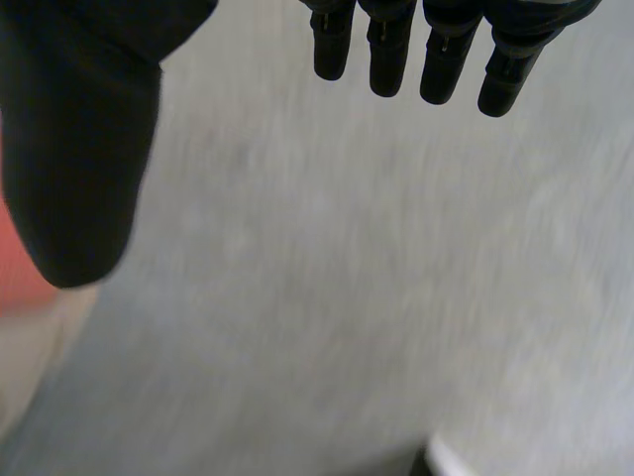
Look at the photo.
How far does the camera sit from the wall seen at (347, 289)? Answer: 813mm or so.
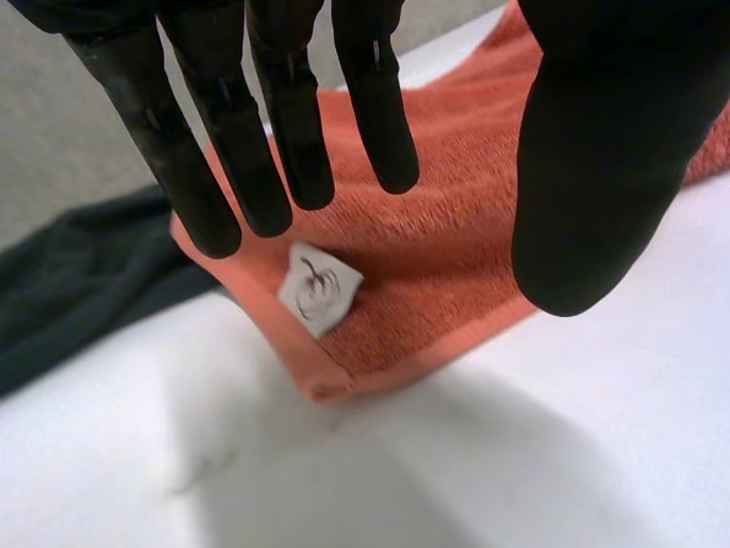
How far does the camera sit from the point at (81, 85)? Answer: 589mm or so.
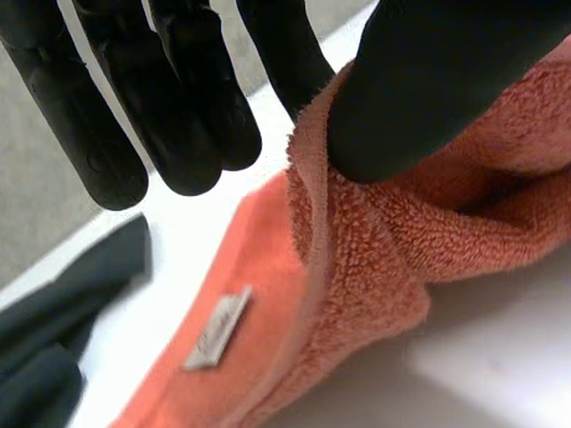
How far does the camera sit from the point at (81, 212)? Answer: 665mm or so.
